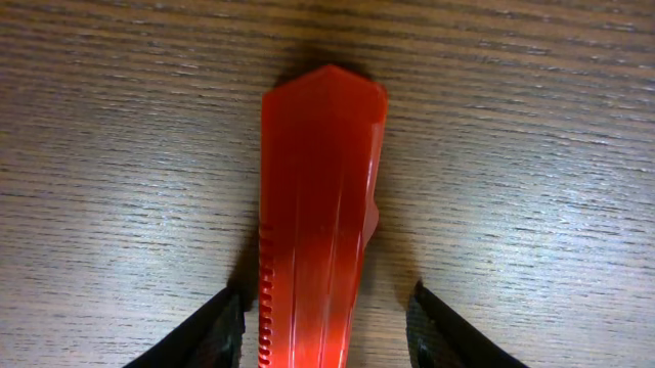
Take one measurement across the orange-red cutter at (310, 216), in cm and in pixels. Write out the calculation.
Physical span ≈ 2.6 cm
Edges: (260, 215), (376, 219)
Apparent span = √((376 − 260)² + (219 − 215)²) = 116 px
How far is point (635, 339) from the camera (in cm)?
10.4
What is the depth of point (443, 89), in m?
0.067
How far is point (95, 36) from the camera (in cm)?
6.3
